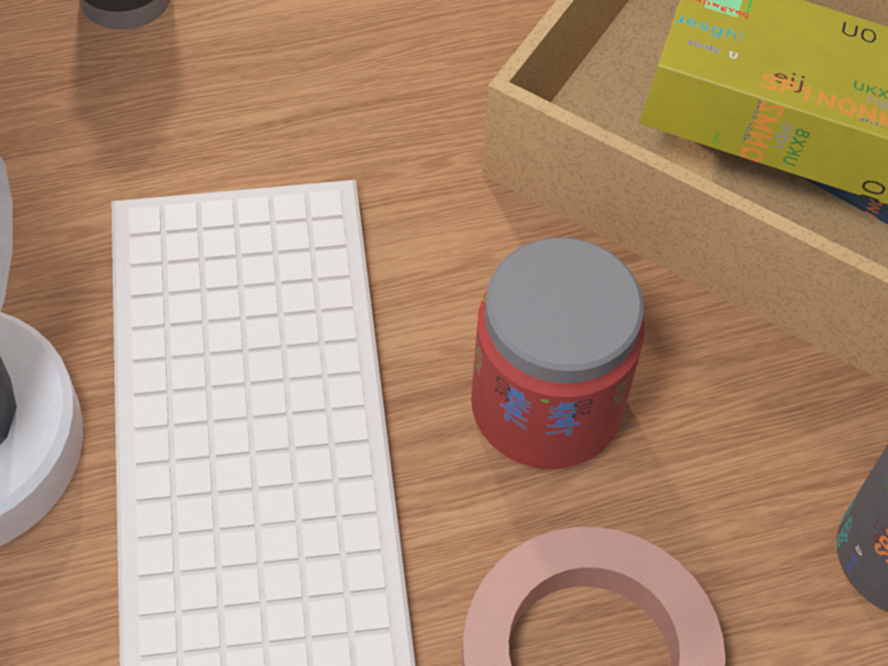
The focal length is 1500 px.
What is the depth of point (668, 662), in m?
0.684
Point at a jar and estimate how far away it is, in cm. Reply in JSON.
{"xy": [556, 352], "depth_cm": 65.1}
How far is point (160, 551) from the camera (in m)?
0.687
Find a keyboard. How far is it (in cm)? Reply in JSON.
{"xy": [252, 435], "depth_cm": 72.2}
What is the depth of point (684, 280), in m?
0.792
